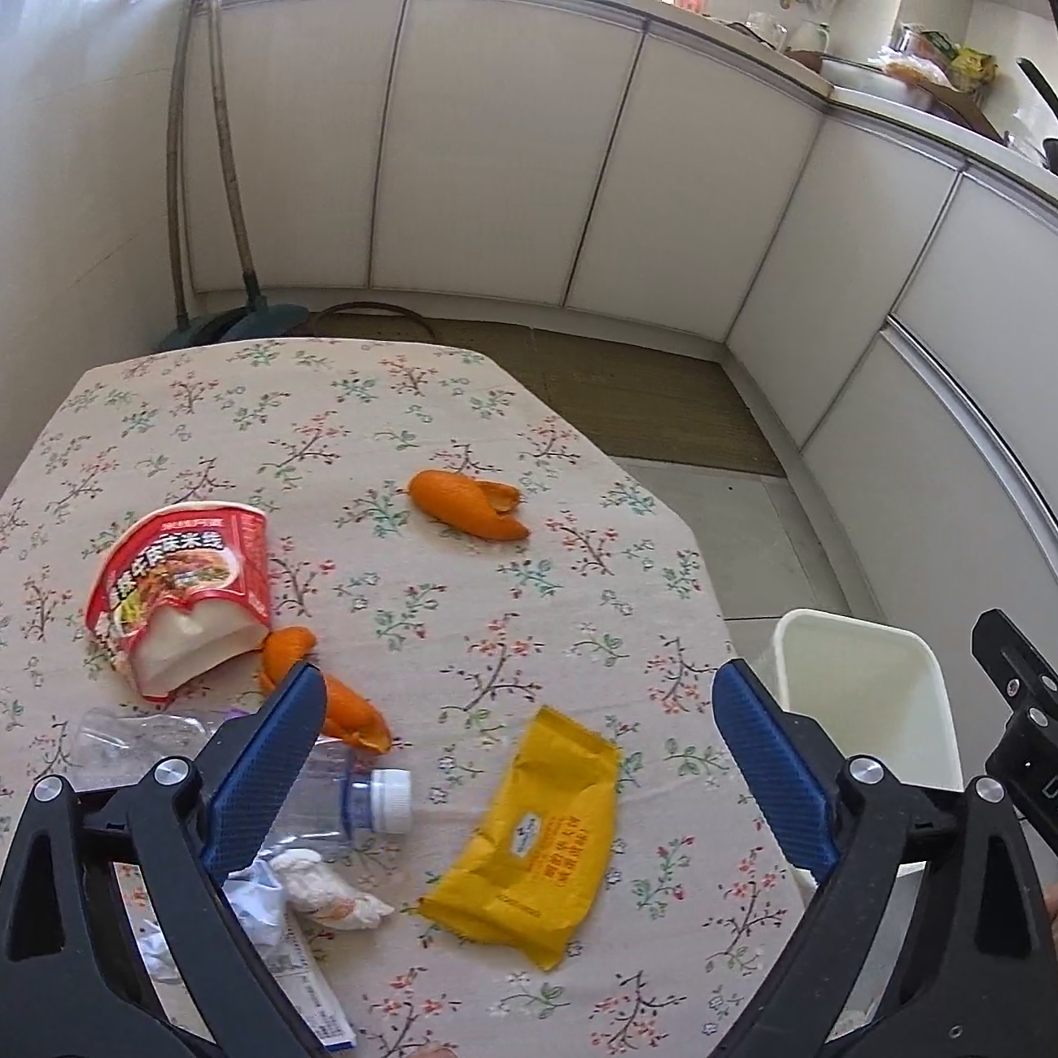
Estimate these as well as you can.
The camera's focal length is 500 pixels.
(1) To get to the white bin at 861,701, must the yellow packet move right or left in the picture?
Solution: Right.
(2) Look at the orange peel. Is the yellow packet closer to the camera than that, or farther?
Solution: Closer.
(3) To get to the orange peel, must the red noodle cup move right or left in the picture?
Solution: Right.
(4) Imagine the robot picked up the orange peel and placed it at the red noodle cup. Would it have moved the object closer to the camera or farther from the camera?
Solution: Closer.
